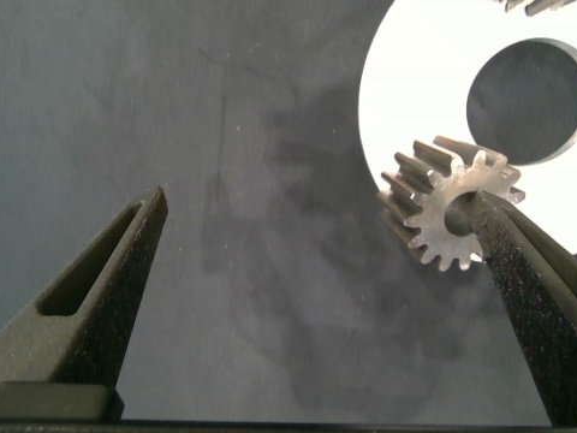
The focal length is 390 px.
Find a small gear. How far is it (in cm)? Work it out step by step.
Pixel: (451, 168)
Edge pixels: (407, 247), (480, 147)
Apparent size = √((480 − 407)² + (247 − 147)²) = 124 px
True size ≈ 3.9 cm
Depth = focal length × true size / apparent size = 390 × 3.9 / 124 = 12.3 cm
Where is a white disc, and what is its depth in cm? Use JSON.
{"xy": [441, 36], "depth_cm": 15.3}
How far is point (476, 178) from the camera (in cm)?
12.2
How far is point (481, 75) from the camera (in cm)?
16.3
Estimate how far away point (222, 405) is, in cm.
21.8
